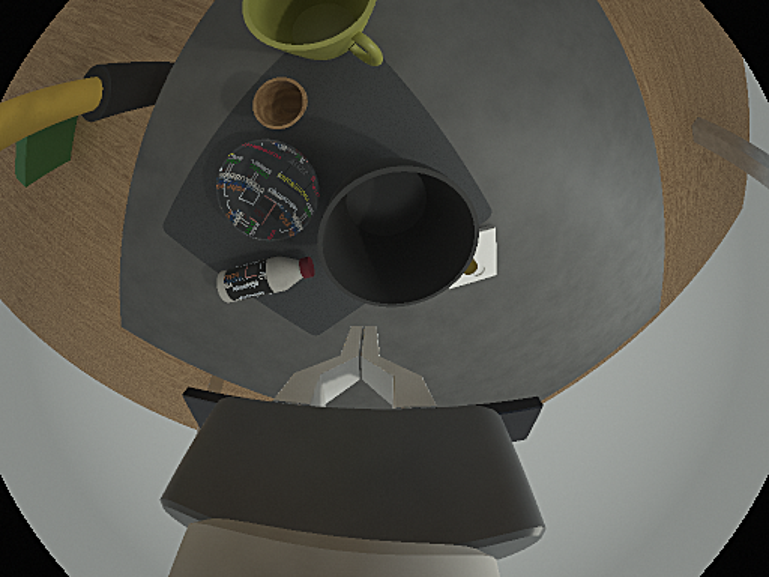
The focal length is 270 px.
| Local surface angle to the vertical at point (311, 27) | 90 degrees |
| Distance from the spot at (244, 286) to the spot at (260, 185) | 145 mm |
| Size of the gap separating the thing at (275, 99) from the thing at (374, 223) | 77 mm |
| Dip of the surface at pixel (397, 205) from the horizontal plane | 0 degrees |
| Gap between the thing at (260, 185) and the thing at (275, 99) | 20 mm |
